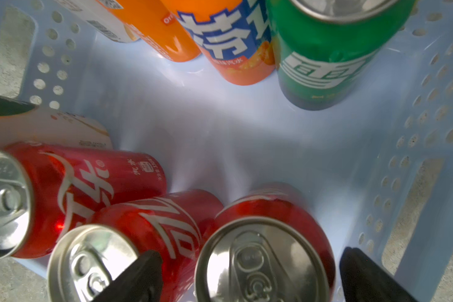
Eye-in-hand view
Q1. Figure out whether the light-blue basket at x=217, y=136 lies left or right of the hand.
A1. Left.

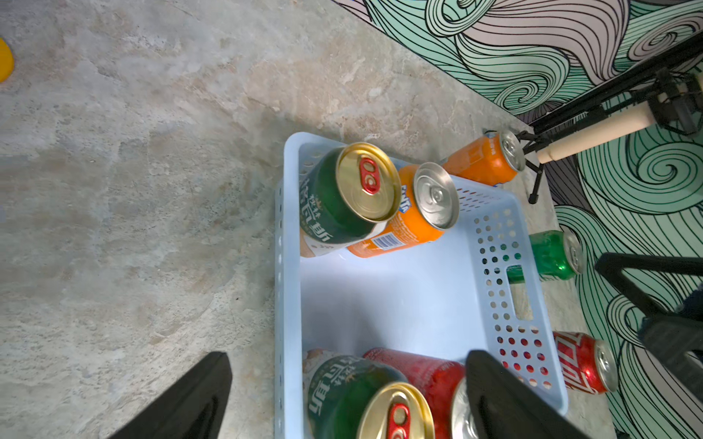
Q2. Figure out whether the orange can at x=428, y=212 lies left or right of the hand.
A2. Right.

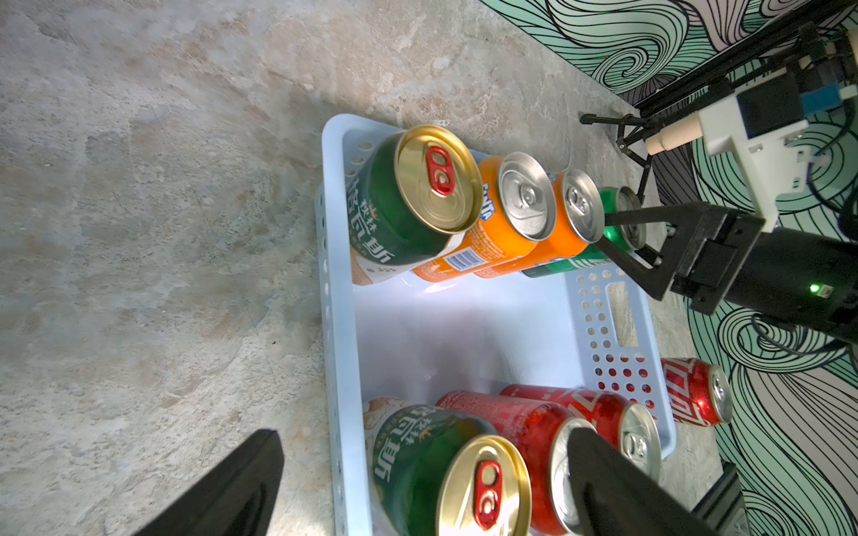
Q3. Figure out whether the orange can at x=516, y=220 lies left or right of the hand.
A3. Right.

